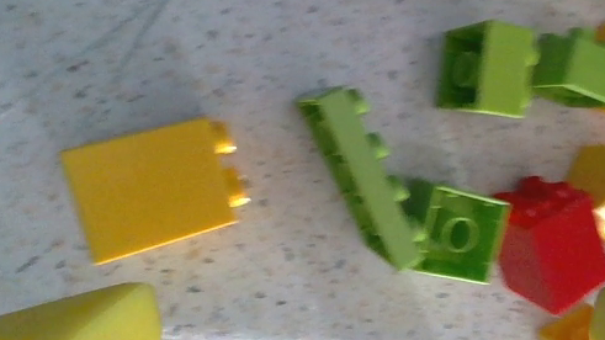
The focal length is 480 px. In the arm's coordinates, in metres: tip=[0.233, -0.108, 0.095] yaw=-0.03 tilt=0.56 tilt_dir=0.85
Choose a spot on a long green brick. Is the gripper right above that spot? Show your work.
Long green brick: at (361, 176)
Going straight down, the gripper lands at: (285, 217)
Offset right in the picture ~ 0.017 m
Offset up in the picture ~ 0.018 m
Picture right, in the arm's axes = (cos(yaw), sin(yaw)) = (cos(-0.03), sin(-0.03)) = (1.000, -0.030)
Picture up, in the arm's axes = (-sin(yaw), cos(yaw)) = (0.030, 1.000)
Move = offset right * picture right + offset up * picture up = 0.017 * (1.000, -0.030) + 0.018 * (0.030, 1.000) = (0.018, 0.017) m
New position = tip + move = (0.233, -0.108) + (0.018, 0.017) = (0.251, -0.091) m
Distance to move = sqrt(0.018**2 + 0.017**2) = 0.025 m
Lined up (within 0.02 m)? 0.025 >= 0.02, so no
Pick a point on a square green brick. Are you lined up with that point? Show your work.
Square green brick: at (460, 229)
Going straight down, the gripper lands at: (285, 217)
Offset right in the picture ~ 0.061 m
Offset up in the picture ~ -0.006 m
Picture right, in the arm's axes = (cos(yaw), sin(yaw)) = (cos(-0.03), sin(-0.03)) = (1.000, -0.030)
Picture up, in the arm's axes = (-sin(yaw), cos(yaw)) = (0.030, 1.000)
Move = offset right * picture right + offset up * picture up = 0.061 * (1.000, -0.030) + (-0.006) * (0.030, 1.000) = (0.061, -0.008) m
New position = tip + move = (0.233, -0.108) + (0.061, -0.008) = (0.294, -0.116) m
Distance to move = sqrt(0.061**2 + (-0.008)**2) = 0.062 m
Lined up (within 0.02 m)? 0.062 >= 0.02, so no
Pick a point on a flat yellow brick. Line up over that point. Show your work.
Flat yellow brick: at (153, 186)
Going straight down, the gripper lands at: (285, 217)
Offset right in the picture ~ -0.043 m
Offset up in the picture ~ 0.018 m
Picture right, in the arm's axes = (cos(yaw), sin(yaw)) = (cos(-0.03), sin(-0.03)) = (1.000, -0.030)
Picture up, in the arm's axes = (-sin(yaw), cos(yaw)) = (0.030, 1.000)
Move = offset right * picture right + offset up * picture up = -0.043 * (1.000, -0.030) + 0.018 * (0.030, 1.000) = (-0.042, 0.019) m
New position = tip + move = (0.233, -0.108) + (-0.042, 0.019) = (0.191, -0.089) m
Distance to move = sqrt((-0.042)**2 + 0.019**2) = 0.046 m
Already lined up (within 0.02 m)? 0.046 >= 0.02, so no
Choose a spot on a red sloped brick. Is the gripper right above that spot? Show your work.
Red sloped brick: at (553, 239)
Going straight down, the gripper lands at: (285, 217)
Offset right in the picture ~ 0.092 m
Offset up in the picture ~ -0.009 m
Picture right, in the arm's axes = (cos(yaw), sin(yaw)) = (cos(-0.03), sin(-0.03)) = (1.000, -0.030)
Picture up, in the arm's axes = (-sin(yaw), cos(yaw)) = (0.030, 1.000)
Move = offset right * picture right + offset up * picture up = 0.092 * (1.000, -0.030) + (-0.009) * (0.030, 1.000) = (0.092, -0.012) m
New position = tip + move = (0.233, -0.108) + (0.092, -0.012) = (0.325, -0.120) m
Distance to move = sqrt(0.092**2 + (-0.012)**2) = 0.093 m
Lined up (within 0.02 m)? 0.093 >= 0.02, so no
